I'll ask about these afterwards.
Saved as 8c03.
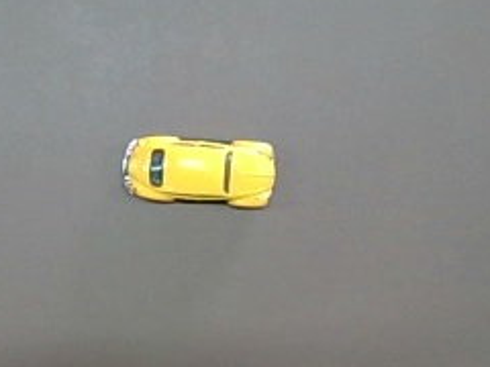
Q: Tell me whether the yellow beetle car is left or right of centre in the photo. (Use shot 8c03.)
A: left
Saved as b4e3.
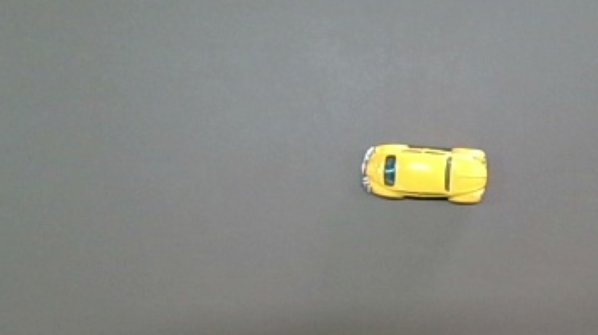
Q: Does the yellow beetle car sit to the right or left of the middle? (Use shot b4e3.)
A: right
